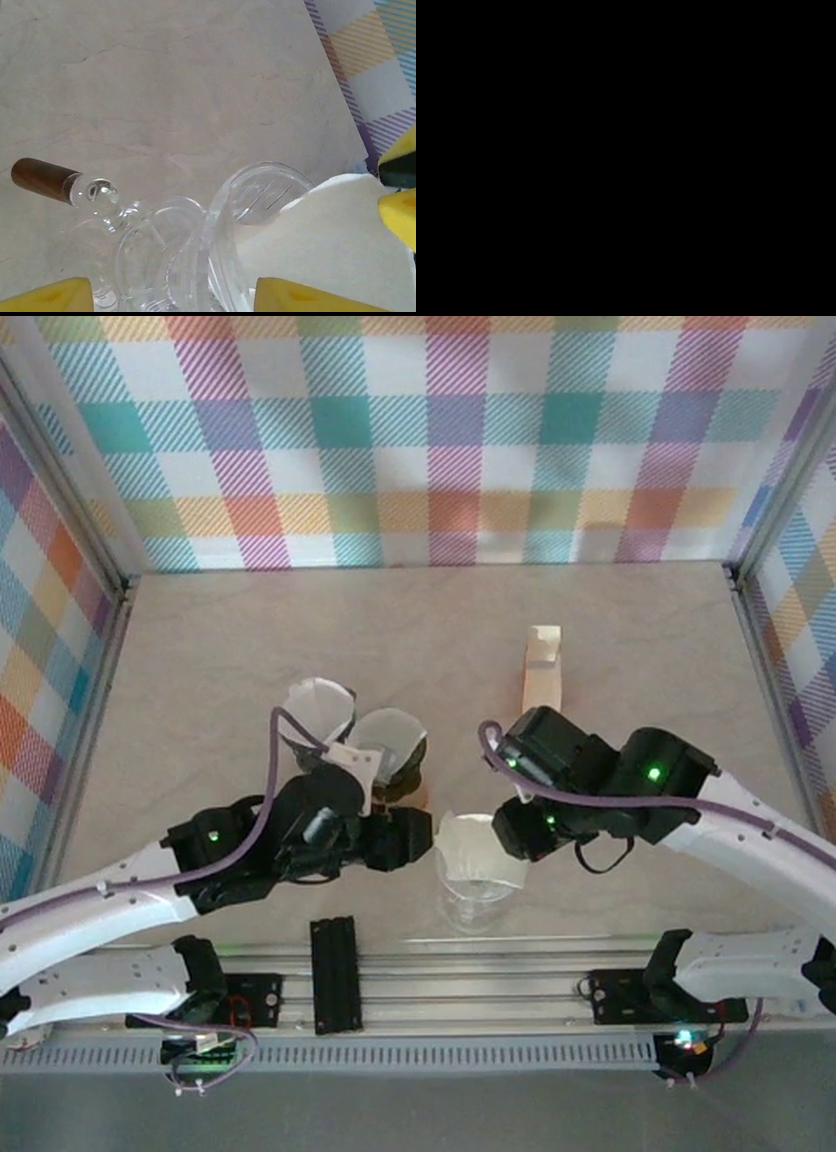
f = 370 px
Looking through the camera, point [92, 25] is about 35 cm away.
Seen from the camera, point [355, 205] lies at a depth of 16 cm.
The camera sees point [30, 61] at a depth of 30 cm.
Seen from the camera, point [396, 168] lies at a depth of 17 cm.
